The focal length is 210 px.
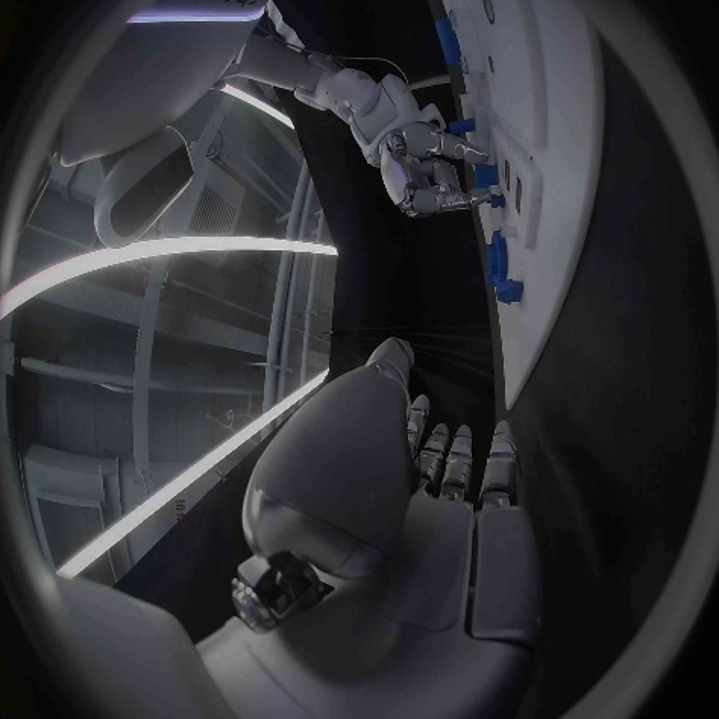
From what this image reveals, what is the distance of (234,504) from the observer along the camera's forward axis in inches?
26.76

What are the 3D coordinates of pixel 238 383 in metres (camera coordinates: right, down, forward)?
(-1.399, 0.218, 2.191)

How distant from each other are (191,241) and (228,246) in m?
0.29

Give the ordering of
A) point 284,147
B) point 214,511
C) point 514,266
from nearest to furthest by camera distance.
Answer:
1. point 514,266
2. point 214,511
3. point 284,147

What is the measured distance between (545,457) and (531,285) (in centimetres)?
8.5

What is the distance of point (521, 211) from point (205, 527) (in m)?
1.01

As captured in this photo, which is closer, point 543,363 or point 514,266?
point 543,363

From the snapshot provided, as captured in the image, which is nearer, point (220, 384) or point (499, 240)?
point (499, 240)

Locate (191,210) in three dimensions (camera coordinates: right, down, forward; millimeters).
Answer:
(-1855, -1313, 1635)

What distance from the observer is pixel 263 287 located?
2.44 meters

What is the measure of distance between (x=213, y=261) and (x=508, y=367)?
255.1cm

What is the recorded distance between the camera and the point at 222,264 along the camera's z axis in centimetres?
194.3

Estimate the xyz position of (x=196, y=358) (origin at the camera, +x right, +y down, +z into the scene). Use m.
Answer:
(-1.664, -0.006, 1.756)

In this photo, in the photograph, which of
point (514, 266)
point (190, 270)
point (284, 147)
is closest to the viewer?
point (514, 266)

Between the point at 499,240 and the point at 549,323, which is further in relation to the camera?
the point at 499,240

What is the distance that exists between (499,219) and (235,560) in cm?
90.9

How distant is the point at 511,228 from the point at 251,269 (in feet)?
8.90

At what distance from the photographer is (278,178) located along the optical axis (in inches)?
102.43

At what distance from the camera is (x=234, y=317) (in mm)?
2125

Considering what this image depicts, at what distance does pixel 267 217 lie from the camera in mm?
2592

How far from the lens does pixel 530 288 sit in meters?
0.11

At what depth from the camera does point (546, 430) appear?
0.09 metres

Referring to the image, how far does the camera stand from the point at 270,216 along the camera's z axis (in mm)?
2630
